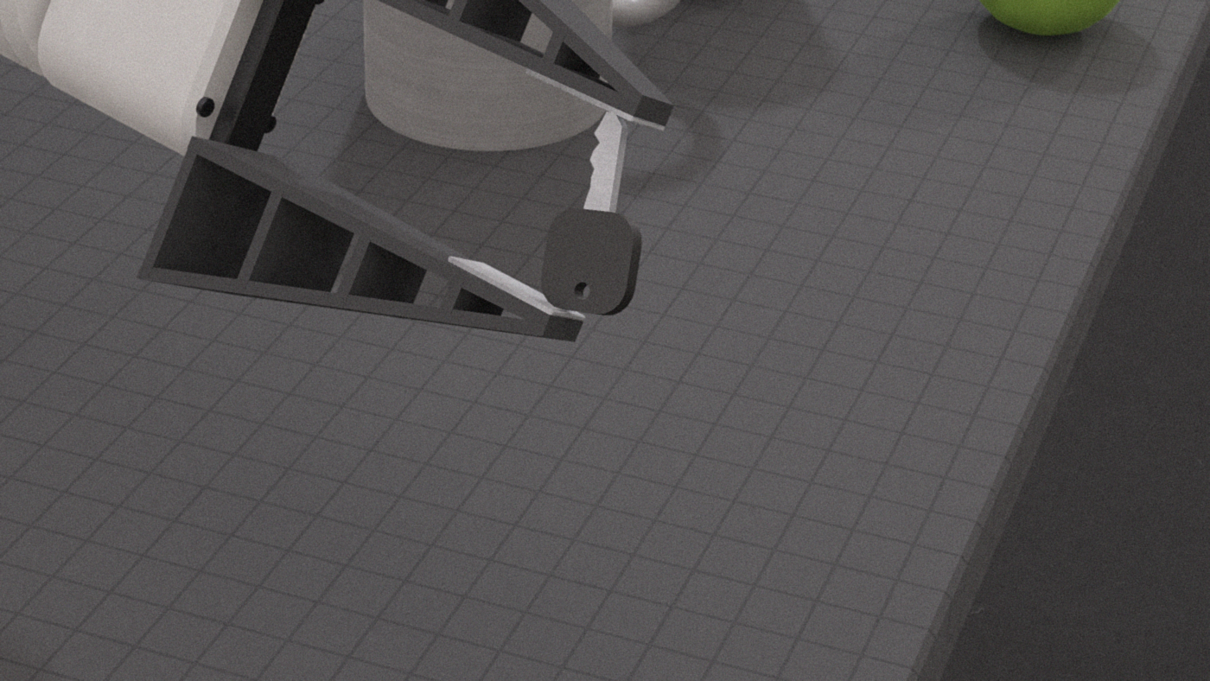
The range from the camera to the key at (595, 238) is 558 mm.
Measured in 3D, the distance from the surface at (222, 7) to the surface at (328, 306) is 78 mm.
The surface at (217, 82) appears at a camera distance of 609 mm.
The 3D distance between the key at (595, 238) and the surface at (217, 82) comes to 111 mm.
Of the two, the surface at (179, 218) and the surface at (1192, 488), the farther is the surface at (1192, 488).
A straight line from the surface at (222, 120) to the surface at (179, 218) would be 27 mm long.
